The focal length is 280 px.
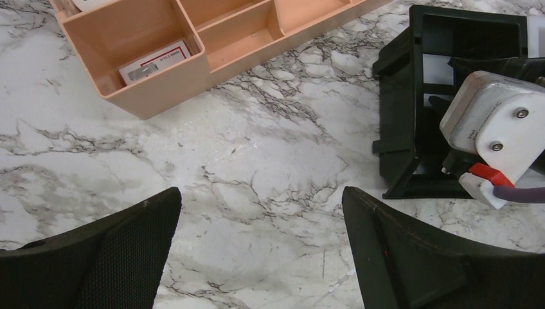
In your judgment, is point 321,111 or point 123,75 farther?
point 321,111

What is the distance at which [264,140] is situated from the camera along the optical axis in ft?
0.994

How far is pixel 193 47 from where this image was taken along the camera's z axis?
261 millimetres

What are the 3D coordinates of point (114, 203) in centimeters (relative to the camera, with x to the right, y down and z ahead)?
(-16.2, 4.5, 27.9)

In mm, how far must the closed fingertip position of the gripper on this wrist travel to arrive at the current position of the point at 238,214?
155

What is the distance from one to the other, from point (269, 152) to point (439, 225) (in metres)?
0.220

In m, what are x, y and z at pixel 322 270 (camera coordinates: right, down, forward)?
(0.052, 0.123, 0.305)

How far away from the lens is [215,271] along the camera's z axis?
0.948 ft

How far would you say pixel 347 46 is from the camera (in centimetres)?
32.2

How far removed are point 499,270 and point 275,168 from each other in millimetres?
258

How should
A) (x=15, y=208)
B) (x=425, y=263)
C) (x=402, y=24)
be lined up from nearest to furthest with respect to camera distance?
(x=425, y=263)
(x=15, y=208)
(x=402, y=24)

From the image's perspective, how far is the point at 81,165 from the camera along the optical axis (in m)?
0.276

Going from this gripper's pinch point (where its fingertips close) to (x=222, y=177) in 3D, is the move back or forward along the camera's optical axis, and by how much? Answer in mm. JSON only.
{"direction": "forward", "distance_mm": 146}

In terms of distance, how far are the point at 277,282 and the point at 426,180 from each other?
0.187 m

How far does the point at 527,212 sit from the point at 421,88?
0.248 metres

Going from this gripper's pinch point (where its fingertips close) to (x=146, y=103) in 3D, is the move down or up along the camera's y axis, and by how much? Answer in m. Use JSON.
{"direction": "up", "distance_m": 0.067}

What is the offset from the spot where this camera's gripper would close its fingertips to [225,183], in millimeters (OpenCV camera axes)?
(-45, 8, 146)

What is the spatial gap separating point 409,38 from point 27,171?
0.384 meters

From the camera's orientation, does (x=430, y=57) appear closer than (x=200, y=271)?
No

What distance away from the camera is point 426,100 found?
30.5 centimetres

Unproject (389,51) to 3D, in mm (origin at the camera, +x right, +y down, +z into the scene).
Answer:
(117, -109, 285)

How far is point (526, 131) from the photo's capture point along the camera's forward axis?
14.4cm

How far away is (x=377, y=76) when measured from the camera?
12.64 inches

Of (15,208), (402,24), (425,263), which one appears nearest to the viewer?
(425,263)

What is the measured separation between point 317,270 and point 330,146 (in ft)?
0.448

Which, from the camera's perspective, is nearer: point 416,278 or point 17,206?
point 416,278

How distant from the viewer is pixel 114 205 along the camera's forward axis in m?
0.279
